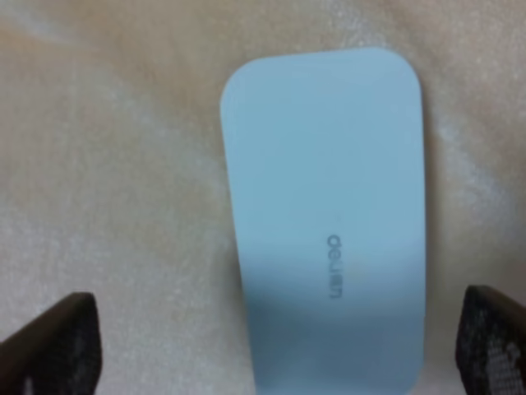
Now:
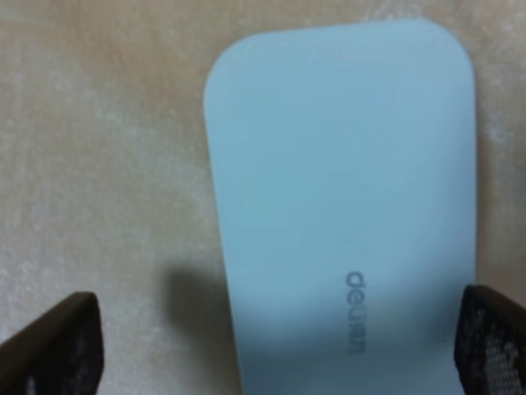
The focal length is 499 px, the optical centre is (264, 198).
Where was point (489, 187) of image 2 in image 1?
[441, 175]
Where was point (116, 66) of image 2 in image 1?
[150, 81]
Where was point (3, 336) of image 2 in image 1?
[53, 297]
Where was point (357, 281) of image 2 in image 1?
[335, 242]
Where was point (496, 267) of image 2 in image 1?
[448, 239]
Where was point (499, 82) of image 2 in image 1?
[446, 93]
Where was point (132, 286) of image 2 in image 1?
[159, 255]
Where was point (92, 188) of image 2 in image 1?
[129, 176]
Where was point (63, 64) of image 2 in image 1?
[109, 79]
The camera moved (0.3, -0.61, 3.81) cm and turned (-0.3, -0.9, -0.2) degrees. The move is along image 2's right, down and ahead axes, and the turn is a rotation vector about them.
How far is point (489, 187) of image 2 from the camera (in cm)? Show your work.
In image 1: (441, 175)
Lens distortion: small
Without the rotation = (441, 175) rotated by (0.3, 0.9, 0.2) degrees = (450, 173)
Parallax in x = 450 - 489 = -39 px
Pixels from centre = 450 - 264 = 186 px
Depth = (focal length · move right - pixels from centre · move ahead) / parallax = (499 · 0.3 - 186 · 3.81) / (-39) = (149.7 - 708.66) / (-39) = -558.96 / (-39) = 14.3 cm
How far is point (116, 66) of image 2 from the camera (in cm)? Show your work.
In image 1: (150, 81)
Lens distortion: small
Without the rotation = (150, 81) rotated by (0.3, 0.9, 0.2) degrees = (158, 78)
Parallax in x = 158 - 116 = 42 px
Pixels from centre = 158 - 264 = -106 px
Depth = (focal length · move right - pixels from centre · move ahead) / parallax = (499 · 0.3 - (-106) · 3.81) / 42 = (149.7 - (-403.86)) / 42 = 553.56 / 42 = 13.2 cm
